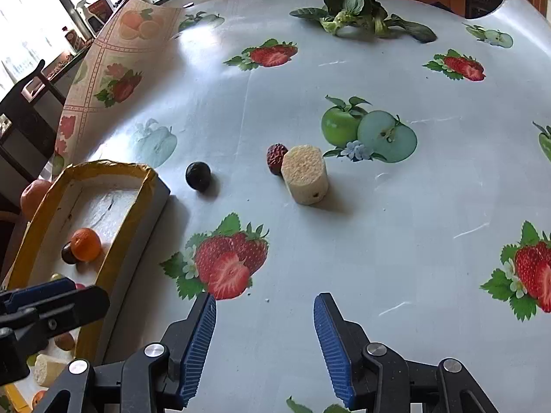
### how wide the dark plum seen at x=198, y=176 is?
1.1 in

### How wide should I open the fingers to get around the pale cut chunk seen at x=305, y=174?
1.3 in

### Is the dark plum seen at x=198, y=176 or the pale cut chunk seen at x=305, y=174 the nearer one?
the pale cut chunk

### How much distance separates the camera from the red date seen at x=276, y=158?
8.7 in

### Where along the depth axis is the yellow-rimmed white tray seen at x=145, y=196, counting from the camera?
8.8 in

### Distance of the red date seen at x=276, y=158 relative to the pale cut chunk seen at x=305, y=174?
1.5 in

